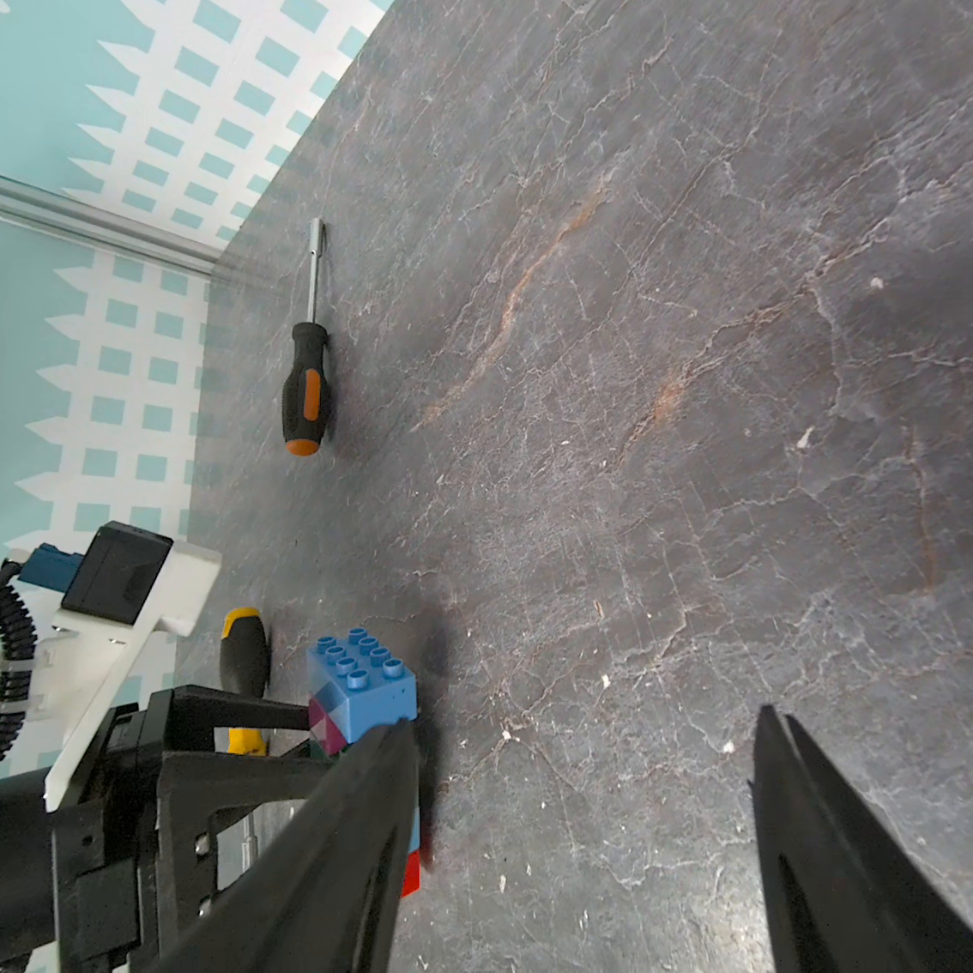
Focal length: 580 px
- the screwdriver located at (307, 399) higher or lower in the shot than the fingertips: higher
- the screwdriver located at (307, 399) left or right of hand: left
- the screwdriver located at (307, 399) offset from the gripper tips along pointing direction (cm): 32.4
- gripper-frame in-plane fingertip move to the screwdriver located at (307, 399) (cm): left: 19.7 and down: 7.4
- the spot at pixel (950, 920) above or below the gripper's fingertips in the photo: below
